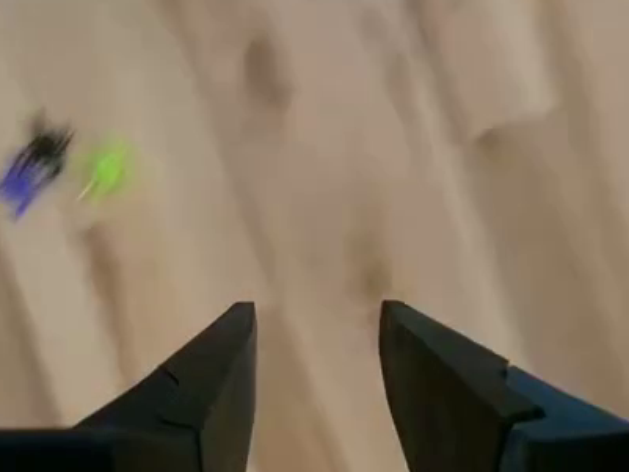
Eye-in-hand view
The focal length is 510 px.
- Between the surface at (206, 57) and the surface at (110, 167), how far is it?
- Roughly 0.069 metres.
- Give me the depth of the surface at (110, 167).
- Roughly 0.238 metres.
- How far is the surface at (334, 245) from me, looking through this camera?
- Roughly 0.230 metres.
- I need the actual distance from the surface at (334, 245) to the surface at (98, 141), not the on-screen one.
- Roughly 0.124 metres.
